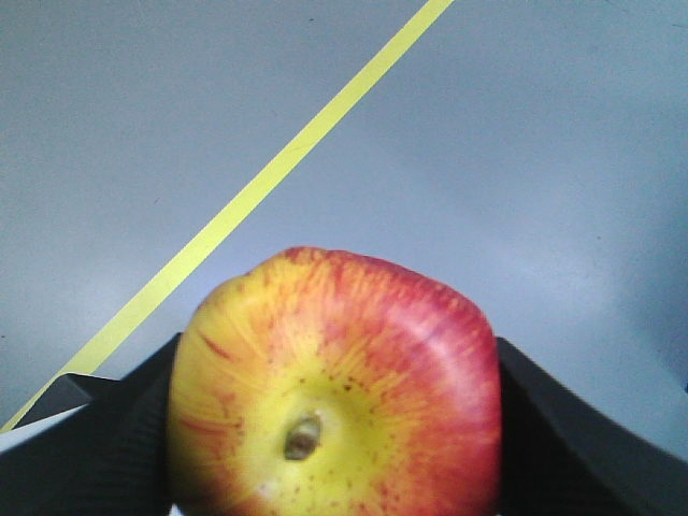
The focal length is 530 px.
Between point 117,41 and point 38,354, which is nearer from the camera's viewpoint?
point 38,354

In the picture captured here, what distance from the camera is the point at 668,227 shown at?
4.041 ft

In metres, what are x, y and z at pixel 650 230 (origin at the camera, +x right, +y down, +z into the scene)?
(0.710, -0.017, 1.228)

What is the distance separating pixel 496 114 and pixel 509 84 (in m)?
0.11

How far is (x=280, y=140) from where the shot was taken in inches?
51.92

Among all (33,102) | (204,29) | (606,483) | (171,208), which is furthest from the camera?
(204,29)

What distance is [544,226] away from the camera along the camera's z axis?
4.035 feet

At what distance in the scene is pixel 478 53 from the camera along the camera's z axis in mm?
1448

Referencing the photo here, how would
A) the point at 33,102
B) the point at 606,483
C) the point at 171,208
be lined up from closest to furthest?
the point at 606,483
the point at 171,208
the point at 33,102

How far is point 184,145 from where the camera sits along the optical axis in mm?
1303

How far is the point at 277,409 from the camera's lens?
0.09 m

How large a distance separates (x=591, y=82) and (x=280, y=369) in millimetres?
1541

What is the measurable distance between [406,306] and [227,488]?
0.04 meters

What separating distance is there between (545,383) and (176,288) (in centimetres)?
112.7

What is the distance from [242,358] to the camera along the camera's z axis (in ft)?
0.30

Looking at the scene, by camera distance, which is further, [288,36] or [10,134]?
[288,36]

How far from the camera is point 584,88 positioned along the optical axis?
55.07 inches

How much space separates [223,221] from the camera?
1219 mm

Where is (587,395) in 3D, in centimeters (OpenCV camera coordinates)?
(49.0, 31.6, 106.7)

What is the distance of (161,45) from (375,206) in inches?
29.38

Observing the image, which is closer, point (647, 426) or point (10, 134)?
point (647, 426)

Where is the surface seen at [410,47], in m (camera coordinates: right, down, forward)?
(0.183, -0.523, 1.455)

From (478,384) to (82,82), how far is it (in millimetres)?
1522
